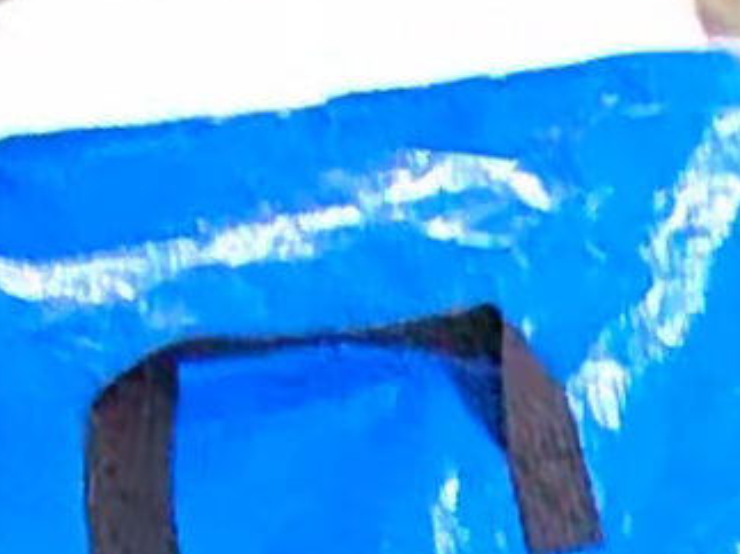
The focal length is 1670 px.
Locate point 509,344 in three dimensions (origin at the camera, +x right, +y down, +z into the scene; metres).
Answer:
(0.053, 0.026, 0.636)

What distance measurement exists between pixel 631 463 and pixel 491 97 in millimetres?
191

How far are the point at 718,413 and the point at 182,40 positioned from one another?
0.535 m

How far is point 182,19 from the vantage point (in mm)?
1059

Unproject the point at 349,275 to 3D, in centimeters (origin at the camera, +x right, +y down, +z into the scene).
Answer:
(-0.8, 0.0, 65.7)

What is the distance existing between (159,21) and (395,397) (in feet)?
1.632

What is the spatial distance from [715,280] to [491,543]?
160 millimetres

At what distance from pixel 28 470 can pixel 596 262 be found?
23.2 cm

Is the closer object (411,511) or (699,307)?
(411,511)

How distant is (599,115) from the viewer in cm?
71.9

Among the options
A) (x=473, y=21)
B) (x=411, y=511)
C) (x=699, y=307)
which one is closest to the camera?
(x=411, y=511)

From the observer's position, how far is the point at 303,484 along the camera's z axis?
0.605 m

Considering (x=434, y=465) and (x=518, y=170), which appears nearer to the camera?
(x=434, y=465)

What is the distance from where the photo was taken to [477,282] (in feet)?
2.106

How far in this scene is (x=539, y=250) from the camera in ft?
2.190

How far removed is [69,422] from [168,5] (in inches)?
19.45

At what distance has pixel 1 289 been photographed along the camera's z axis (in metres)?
0.677

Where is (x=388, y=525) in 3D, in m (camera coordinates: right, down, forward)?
(0.006, 0.088, 0.595)

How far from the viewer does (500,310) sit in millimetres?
629

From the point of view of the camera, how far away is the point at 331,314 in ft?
2.099

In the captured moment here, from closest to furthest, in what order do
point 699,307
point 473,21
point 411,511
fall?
point 411,511, point 699,307, point 473,21

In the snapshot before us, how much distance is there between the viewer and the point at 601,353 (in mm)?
647
